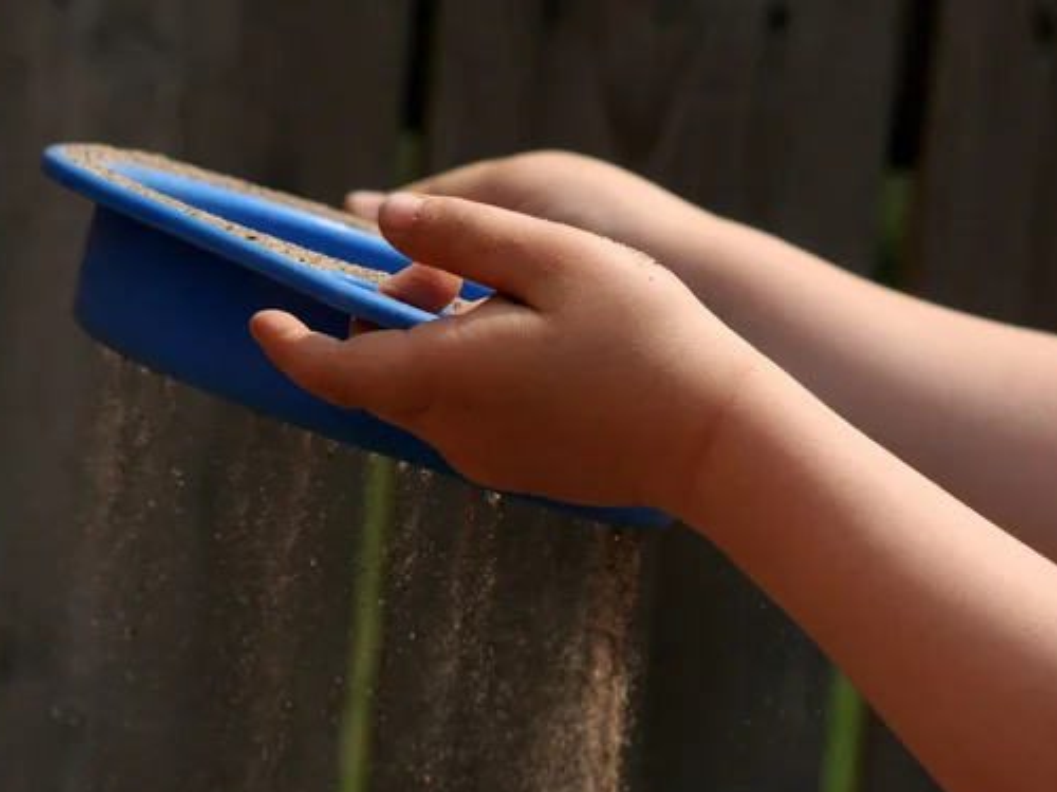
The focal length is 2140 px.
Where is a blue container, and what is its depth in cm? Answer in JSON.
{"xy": [227, 281], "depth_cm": 50.2}
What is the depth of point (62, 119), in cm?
68.4
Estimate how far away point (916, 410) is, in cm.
57.9
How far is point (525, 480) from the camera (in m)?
0.491
